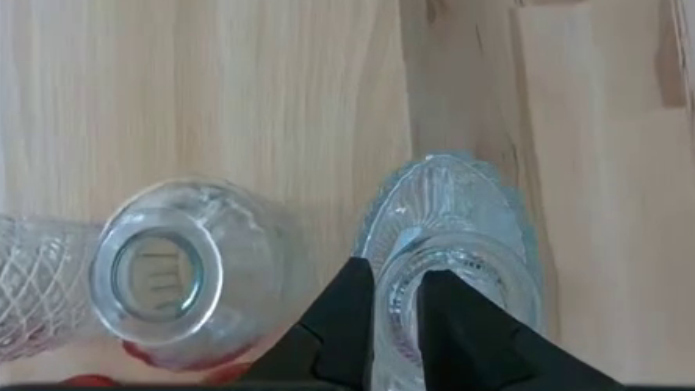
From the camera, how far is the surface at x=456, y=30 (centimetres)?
27.9 cm

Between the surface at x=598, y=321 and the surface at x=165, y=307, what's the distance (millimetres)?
218 mm

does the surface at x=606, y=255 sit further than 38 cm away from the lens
no

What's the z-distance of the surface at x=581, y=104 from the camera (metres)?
0.270 m

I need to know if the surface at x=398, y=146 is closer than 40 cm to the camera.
yes

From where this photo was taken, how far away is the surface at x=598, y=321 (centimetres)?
25.7 cm

